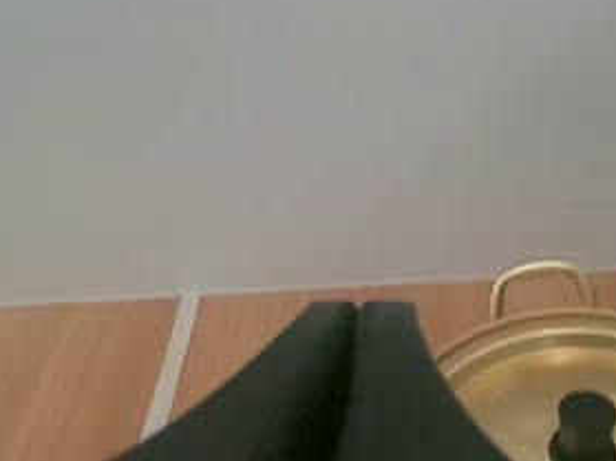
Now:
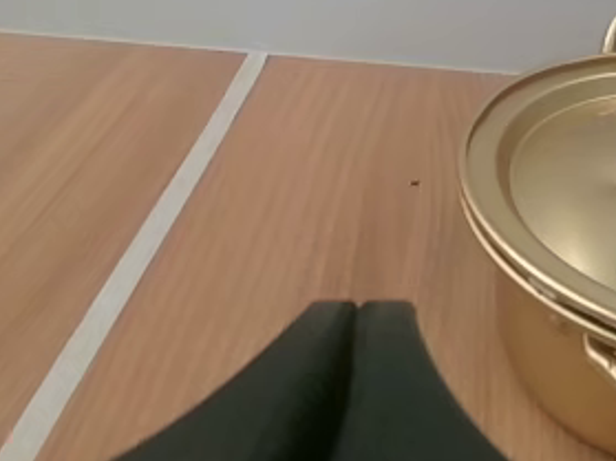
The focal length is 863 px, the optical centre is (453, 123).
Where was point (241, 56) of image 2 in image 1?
[176, 301]
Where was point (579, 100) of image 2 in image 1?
[474, 373]
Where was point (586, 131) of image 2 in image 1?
[480, 418]
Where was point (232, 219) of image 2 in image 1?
out of view
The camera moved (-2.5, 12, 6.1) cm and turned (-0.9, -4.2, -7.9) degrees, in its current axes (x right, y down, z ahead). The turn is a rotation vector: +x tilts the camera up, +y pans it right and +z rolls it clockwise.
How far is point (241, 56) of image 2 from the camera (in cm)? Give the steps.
Same point in image 1: (176, 301)
Lens distortion: small
With the camera's turn undone = (176, 301) rotated by (0.9, 4.2, 7.9) degrees = (225, 249)
Disparity in y = 249 - 56 = 193 px
Pixels from centre = 249 - 123 = 126 px
Depth = (focal length × move down - pixels from centre × move ahead) / disparity = (863 × 12 - 126 × 6.1) / 193 = (10356 - 768.6) / 193 = 9587.4 / 193 = 49.7 cm
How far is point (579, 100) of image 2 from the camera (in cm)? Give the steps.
Same point in image 1: (474, 373)
Lens distortion: small
With the camera's turn undone = (474, 373) rotated by (0.9, 4.2, 7.9) degrees = (503, 364)
Disparity in y = 364 - 100 = 264 px
Pixels from centre = 364 - 123 = 241 px
Depth = (focal length × move down - pixels from centre × move ahead) / disparity = (863 × 12 - 241 × 6.1) / 264 = (10356 - 1470.1) / 264 = 8885.9 / 264 = 33.7 cm
